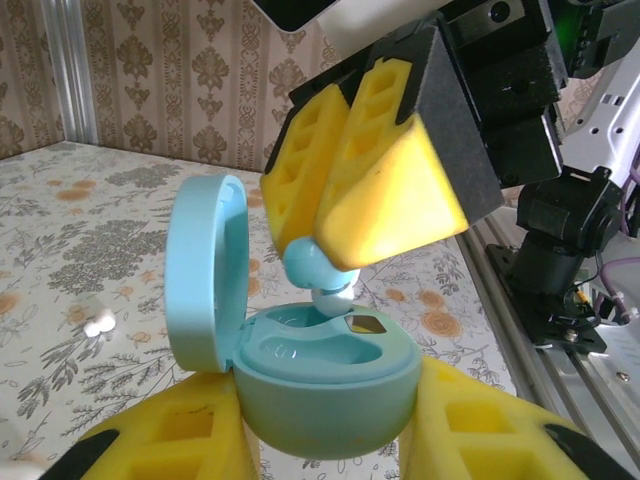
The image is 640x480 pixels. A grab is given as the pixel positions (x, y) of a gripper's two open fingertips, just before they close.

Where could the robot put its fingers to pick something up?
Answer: [[90, 351], [108, 304]]

